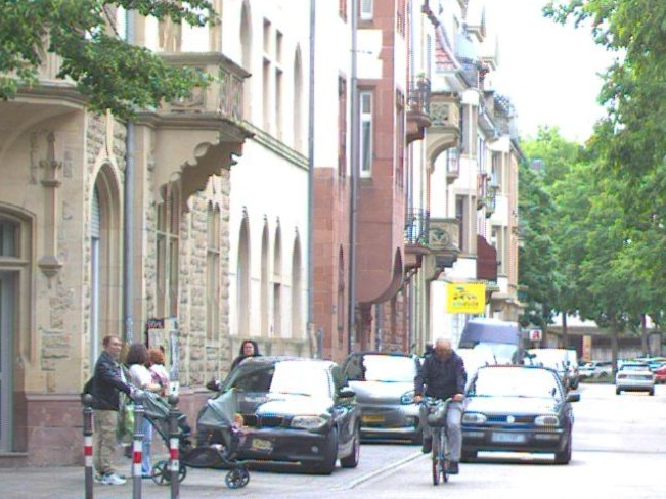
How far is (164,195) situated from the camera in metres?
46.5

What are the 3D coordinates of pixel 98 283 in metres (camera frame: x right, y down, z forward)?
(-2.86, 0.42, 43.03)

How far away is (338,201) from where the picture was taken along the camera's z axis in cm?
7140

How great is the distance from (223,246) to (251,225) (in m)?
3.24

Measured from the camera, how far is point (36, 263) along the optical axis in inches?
1681

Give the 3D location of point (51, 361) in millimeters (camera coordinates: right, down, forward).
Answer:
(-3411, 1360, 42769)

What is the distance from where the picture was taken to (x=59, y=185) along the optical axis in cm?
4276

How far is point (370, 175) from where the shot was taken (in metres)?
78.6

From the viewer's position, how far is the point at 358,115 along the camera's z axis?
77.5 m

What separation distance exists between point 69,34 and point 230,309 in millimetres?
20079

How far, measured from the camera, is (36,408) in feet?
141

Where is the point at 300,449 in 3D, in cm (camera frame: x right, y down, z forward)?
(-37, 225, 3974)

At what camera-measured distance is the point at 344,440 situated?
1704 inches

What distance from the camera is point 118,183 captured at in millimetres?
43499
